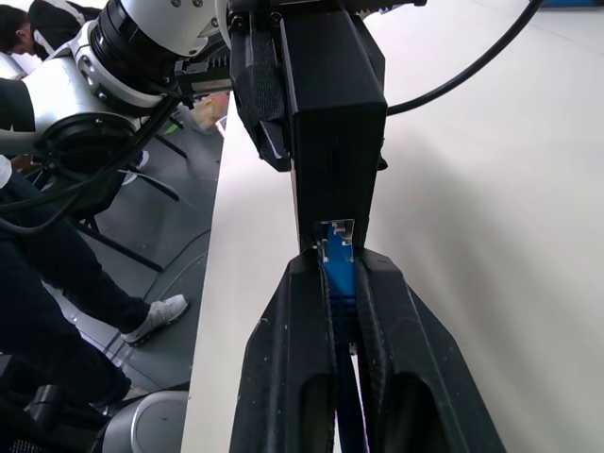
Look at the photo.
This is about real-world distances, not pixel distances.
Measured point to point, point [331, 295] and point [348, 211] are 23 millimetres apart.
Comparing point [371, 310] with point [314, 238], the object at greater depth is point [314, 238].
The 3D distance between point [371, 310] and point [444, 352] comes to 14 millimetres.
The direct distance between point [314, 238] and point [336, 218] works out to 8 millimetres.
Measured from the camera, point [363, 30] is 108 millimetres away.
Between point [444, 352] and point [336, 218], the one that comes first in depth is point [444, 352].
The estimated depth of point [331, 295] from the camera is 79 millimetres.
